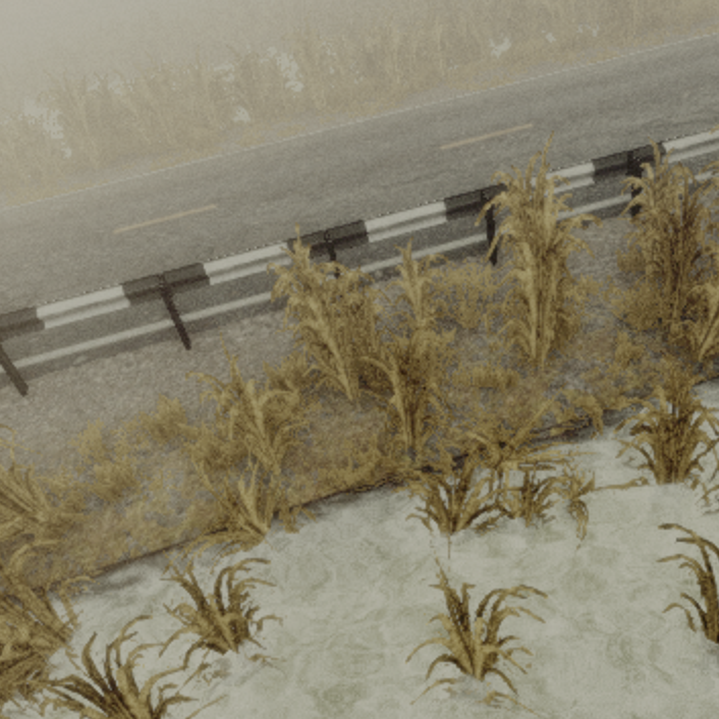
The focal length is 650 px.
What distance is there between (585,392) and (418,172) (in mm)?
6140

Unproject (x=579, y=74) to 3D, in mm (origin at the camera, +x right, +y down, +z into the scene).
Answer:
(4911, -6244, 14488)

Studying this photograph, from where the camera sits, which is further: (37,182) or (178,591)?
(37,182)

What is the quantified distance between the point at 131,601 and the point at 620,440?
4527 millimetres

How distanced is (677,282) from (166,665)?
5902 millimetres

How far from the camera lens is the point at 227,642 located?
4.80m

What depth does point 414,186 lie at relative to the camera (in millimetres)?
10673

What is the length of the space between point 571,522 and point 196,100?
15885mm

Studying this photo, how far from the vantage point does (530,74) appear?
636 inches

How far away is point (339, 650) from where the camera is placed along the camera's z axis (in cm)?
528

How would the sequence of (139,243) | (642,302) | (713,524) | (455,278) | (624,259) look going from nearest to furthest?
1. (713,524)
2. (642,302)
3. (455,278)
4. (624,259)
5. (139,243)

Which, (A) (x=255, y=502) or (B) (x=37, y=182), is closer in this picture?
(A) (x=255, y=502)

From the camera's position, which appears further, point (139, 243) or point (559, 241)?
point (139, 243)

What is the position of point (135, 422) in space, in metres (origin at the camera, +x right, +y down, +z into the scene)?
(-2.36, 0.70, 7.18)

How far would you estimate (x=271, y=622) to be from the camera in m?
5.62

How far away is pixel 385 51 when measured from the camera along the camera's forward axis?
672 inches

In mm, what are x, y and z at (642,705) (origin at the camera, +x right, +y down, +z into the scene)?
(2030, 2481, 4335)

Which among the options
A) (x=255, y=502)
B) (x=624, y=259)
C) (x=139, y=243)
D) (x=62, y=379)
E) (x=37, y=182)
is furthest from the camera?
(x=37, y=182)

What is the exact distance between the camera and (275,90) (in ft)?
59.1

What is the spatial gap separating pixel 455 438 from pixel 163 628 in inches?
121

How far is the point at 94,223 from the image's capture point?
1229 cm

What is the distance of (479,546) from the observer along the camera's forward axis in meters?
5.71
